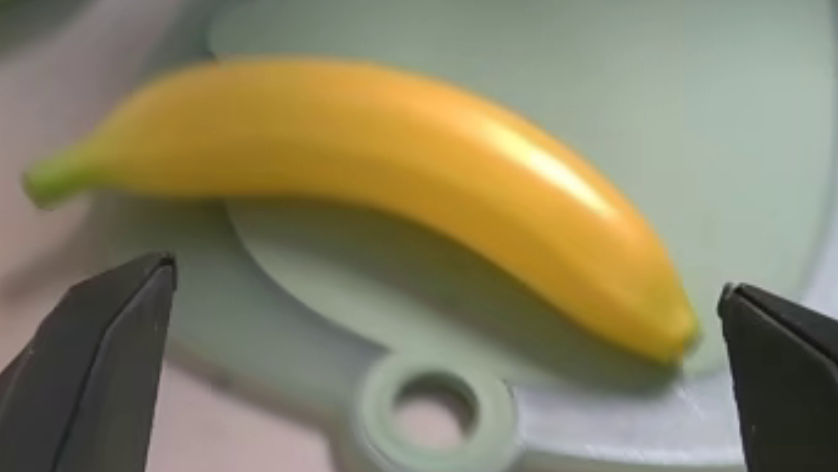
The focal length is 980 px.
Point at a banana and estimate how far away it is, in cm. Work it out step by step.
Pixel: (394, 163)
Opposite edges: (114, 109), (670, 256)
Apparent size = sqrt((670 - 114)^2 + (256 - 109)^2) = 575 px
Actual size: about 12.9 cm
Depth = focal length * actual size / apparent size = 980 * 12.9 / 575 = 22.0 cm
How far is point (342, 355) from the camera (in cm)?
21.8
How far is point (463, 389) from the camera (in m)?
0.21
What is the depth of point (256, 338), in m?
0.22
